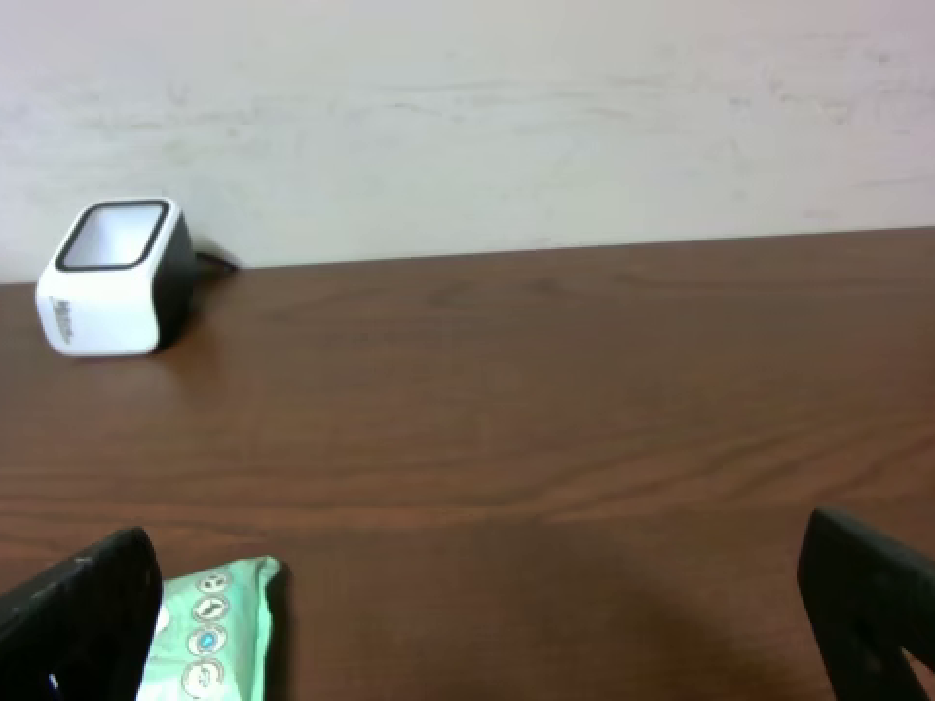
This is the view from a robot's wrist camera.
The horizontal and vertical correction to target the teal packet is 4 inches to the left and 5 inches down.
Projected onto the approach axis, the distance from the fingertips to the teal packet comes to 4 inches.
